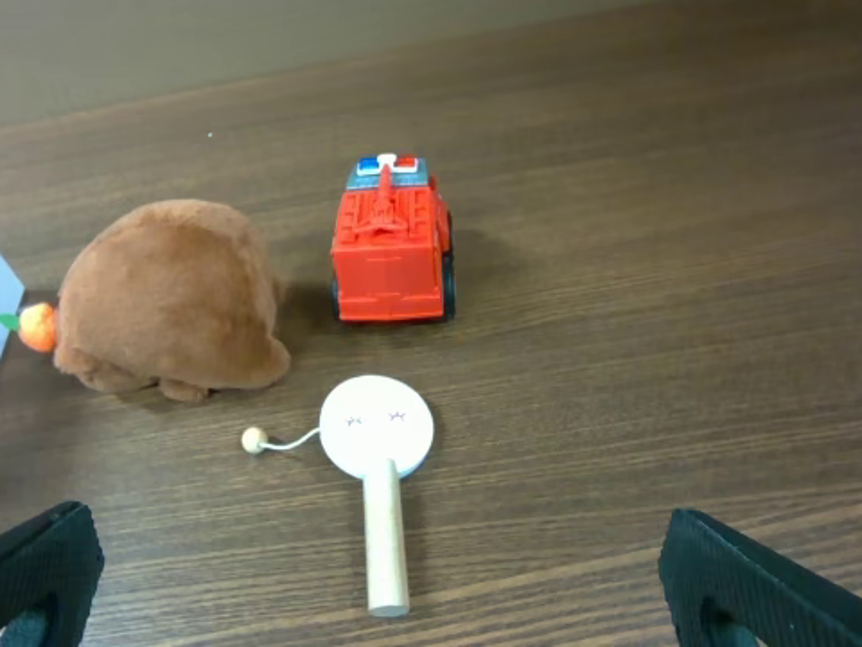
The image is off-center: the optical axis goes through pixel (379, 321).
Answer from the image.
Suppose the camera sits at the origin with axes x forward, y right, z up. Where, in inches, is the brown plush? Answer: (10.0, -3.6, 0.6)
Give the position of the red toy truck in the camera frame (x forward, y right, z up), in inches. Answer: (10.7, 0.3, 0.7)
